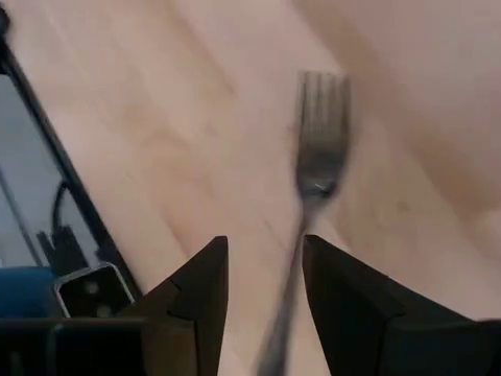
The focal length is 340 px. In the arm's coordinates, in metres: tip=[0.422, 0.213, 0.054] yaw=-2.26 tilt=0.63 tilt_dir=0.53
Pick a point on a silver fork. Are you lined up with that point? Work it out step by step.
Silver fork: pixel (323, 147)
Spot straight below the gripper: (333, 211)
Offset right in the image ~ -0.005 m
Offset up in the image ~ 0.030 m
Image right, in the arm's axes = (cos(yaw), sin(yaw)) = (cos(-2.26), sin(-2.26)) = (-0.636, -0.772)
Image up, in the arm's axes = (-sin(yaw), cos(yaw)) = (0.772, -0.636)
Move = offset right * image right + offset up * image up = -0.005 * (-0.636, -0.772) + 0.030 * (0.772, -0.636) = (0.026, -0.015) m
Goal = tip + move = (0.422, 0.213) + (0.026, -0.015) = (0.448, 0.198) m
Distance to move = sqrt(0.026**2 + (-0.015)**2) = 0.030 m
Lined up (within 0.02 m)? 0.030 >= 0.02, so no
